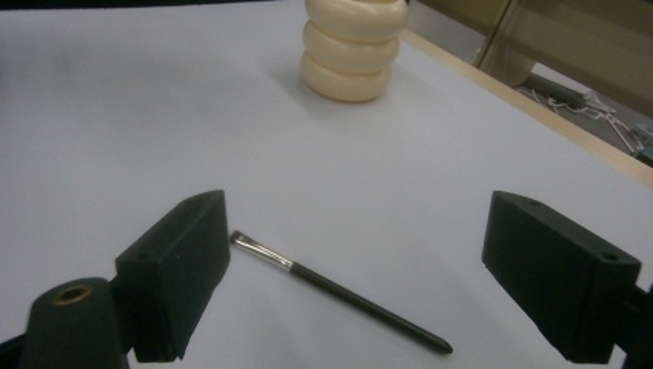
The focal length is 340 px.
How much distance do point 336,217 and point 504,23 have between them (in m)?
1.700

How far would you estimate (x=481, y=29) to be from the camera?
5.294 feet

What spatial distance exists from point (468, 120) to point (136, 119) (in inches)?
13.31

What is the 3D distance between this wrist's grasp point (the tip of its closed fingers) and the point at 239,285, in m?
0.120

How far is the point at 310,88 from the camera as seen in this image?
373mm

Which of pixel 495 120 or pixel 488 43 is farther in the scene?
pixel 488 43

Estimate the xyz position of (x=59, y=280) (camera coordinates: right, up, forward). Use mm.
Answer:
(-150, -54, 187)

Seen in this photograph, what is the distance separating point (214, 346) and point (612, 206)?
0.349 metres

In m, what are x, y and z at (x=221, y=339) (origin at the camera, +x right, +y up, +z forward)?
(-0.056, -0.083, 0.177)

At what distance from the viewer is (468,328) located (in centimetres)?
20.1

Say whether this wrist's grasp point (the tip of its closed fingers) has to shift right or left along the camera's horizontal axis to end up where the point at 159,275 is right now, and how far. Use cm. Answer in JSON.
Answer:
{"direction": "left", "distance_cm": 4.0}

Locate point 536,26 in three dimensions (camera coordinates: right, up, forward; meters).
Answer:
(0.917, 0.686, 1.445)

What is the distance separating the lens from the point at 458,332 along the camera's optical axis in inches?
7.80

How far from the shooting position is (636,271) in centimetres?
6.4

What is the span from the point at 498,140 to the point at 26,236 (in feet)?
1.324

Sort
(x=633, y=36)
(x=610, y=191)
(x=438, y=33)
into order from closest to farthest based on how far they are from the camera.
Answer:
(x=610, y=191) < (x=633, y=36) < (x=438, y=33)

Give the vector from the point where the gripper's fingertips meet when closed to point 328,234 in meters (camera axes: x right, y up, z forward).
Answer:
(-0.007, -0.029, 0.124)

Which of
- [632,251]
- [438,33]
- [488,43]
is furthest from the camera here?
[438,33]

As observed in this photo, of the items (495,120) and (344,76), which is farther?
(495,120)

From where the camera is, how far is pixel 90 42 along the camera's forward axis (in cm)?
37.6

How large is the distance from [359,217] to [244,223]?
0.275 ft

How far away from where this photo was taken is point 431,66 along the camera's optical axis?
463mm

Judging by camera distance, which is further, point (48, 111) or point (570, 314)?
point (48, 111)

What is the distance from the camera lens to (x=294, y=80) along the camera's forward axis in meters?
0.381

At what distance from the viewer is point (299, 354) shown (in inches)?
6.98

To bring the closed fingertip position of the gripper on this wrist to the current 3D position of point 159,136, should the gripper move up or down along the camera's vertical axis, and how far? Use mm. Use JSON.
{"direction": "up", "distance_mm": 47}

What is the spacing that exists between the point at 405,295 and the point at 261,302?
9.0 centimetres
